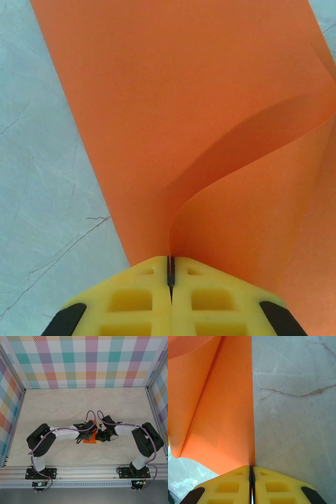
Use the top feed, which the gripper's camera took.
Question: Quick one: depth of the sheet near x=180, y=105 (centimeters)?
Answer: ~10.2 cm.

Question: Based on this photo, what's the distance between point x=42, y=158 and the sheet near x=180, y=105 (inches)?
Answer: ~2.3 in.

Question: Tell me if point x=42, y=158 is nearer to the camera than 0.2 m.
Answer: Yes.

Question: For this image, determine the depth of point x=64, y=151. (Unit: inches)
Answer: ~4.2 in.

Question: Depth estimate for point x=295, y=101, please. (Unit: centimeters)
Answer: ~9.7 cm.

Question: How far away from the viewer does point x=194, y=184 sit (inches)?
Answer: ~4.0 in.

